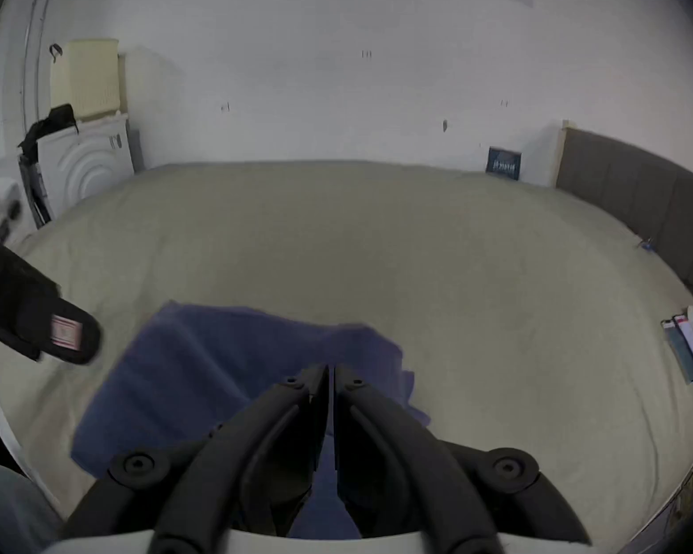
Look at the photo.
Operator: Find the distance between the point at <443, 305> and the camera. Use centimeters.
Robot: 26.2
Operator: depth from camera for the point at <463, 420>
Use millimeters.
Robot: 167
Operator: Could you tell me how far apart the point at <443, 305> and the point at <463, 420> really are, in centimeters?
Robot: 12.6
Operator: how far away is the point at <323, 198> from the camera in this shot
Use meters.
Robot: 0.521
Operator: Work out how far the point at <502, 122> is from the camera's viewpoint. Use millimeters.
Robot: 817
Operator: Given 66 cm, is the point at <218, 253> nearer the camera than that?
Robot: yes
